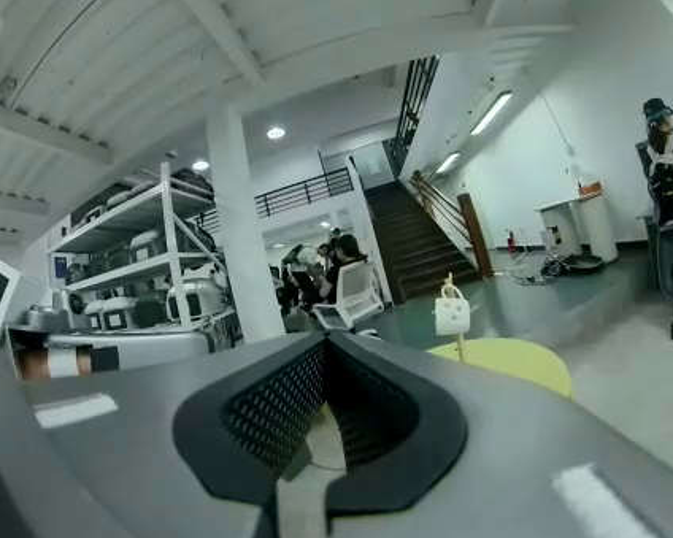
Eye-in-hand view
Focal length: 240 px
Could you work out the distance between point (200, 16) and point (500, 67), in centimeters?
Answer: 334.1
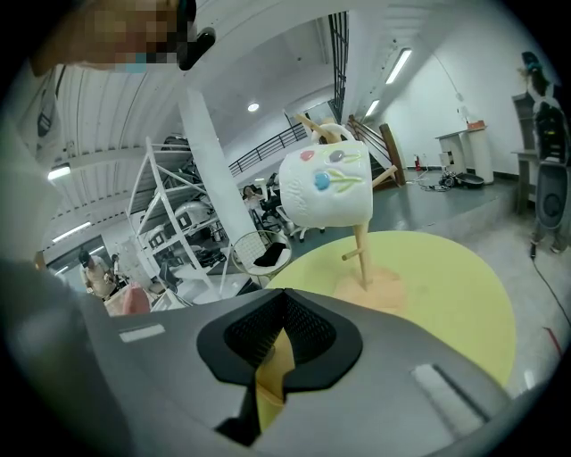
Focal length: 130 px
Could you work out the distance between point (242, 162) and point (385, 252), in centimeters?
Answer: 822.7
